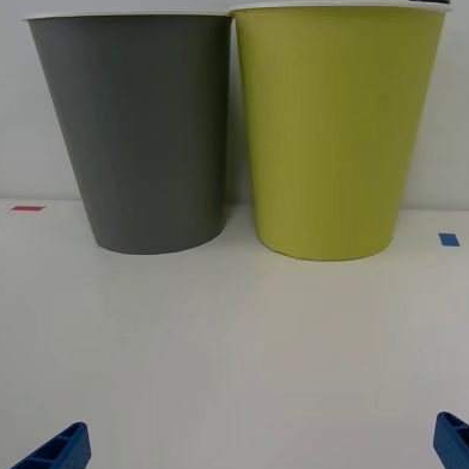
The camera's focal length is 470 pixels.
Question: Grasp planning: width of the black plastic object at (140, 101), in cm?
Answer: ~16.4 centimetres.

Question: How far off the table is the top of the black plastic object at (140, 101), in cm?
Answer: ~22.2 centimetres.

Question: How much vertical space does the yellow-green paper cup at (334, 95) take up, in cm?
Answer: ~22.6 centimetres.

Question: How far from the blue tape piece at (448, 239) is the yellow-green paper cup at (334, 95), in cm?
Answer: ~23.2 centimetres.

